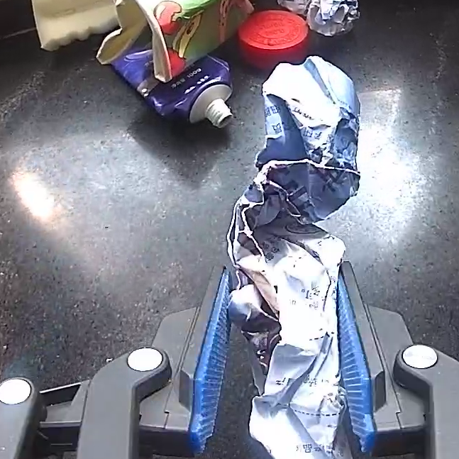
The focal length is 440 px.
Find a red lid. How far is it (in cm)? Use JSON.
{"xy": [273, 36], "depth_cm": 29.6}
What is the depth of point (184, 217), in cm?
23.1
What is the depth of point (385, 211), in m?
0.231
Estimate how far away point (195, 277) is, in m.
0.210
